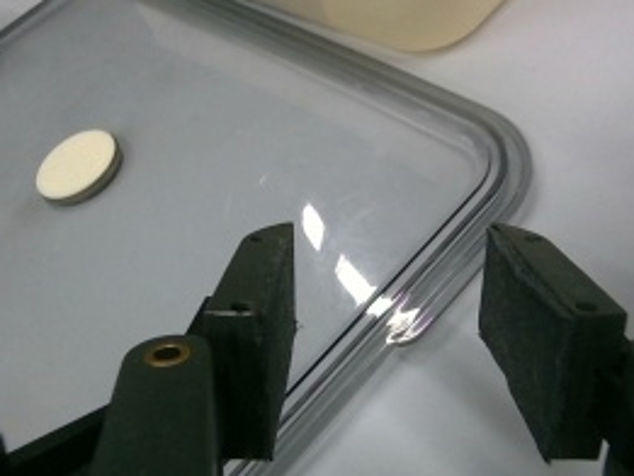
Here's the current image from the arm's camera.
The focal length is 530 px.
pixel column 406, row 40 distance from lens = 7 inches
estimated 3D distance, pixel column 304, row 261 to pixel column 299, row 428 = 2 inches
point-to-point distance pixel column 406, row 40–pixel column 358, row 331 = 4 inches
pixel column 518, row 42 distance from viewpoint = 7 inches
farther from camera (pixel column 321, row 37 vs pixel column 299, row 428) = Pixel column 321, row 37
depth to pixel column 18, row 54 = 12 inches
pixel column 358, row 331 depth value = 5 inches
